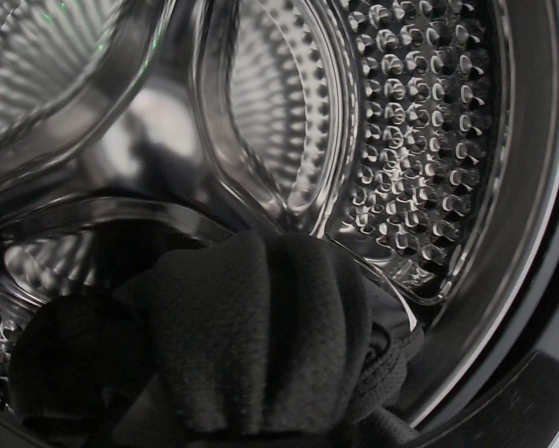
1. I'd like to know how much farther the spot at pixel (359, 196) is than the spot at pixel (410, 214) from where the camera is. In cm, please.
5.0
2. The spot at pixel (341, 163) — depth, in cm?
28.7
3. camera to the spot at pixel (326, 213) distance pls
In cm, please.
30.7
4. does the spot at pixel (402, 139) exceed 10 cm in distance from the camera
Yes
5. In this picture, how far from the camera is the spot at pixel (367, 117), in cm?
24.3
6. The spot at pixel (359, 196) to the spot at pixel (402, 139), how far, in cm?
8.5
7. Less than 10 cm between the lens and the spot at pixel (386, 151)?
No
